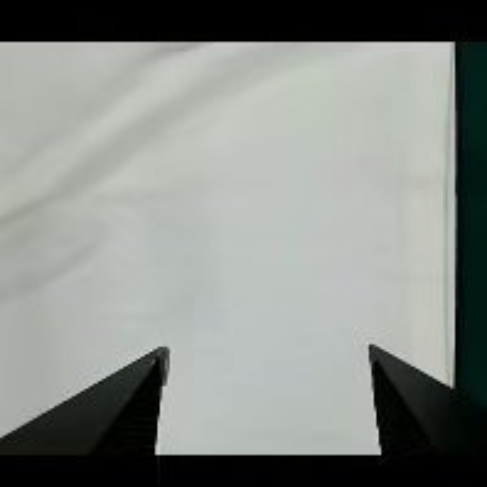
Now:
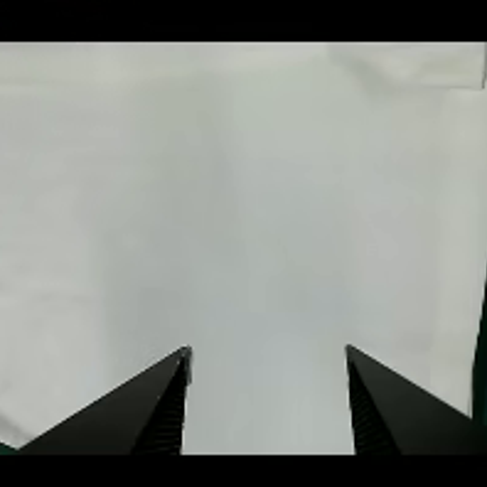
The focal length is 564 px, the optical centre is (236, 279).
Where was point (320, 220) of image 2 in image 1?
[236, 294]
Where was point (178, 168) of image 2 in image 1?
[117, 248]
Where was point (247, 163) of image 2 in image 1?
[176, 248]
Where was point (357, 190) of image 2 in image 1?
[264, 274]
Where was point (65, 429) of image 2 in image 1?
on the gripper
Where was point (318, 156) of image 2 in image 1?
[234, 246]
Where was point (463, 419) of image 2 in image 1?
on the gripper
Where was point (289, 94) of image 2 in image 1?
[211, 198]
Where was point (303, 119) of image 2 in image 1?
[223, 218]
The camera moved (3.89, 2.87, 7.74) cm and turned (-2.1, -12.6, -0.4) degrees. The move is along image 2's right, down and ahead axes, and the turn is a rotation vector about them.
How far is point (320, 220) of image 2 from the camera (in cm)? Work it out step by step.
Same point in image 1: (236, 294)
Lens distortion: small
Corrected for the turn = (236, 294) rotated by (2.1, 12.6, 0.4) degrees = (362, 274)
Shift in y = 274 - 220 = 54 px
Pixels from centre = 274 - 279 = -5 px
Depth = (focal length * move down - pixels from centre * move ahead) / shift = (564 * 2.87 - (-5) * 7.74) / 54 = (1618.68 - (-38.7)) / 54 = 1657.38 / 54 = 30.7 cm
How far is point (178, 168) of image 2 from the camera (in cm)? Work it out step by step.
Same point in image 1: (117, 248)
Lens distortion: small
Corrected for the turn = (117, 248) rotated by (2.1, 12.6, 0.4) degrees = (243, 228)
Shift in x = 243 - 178 = 65 px
Pixels from centre = 243 - 236 = 7 px
Depth = (focal length * move right - pixels from centre * move ahead) / shift = (564 * 3.89 - 7 * 7.74) / 65 = (2193.96 - 54.18) / 65 = 2139.78 / 65 = 32.9 cm
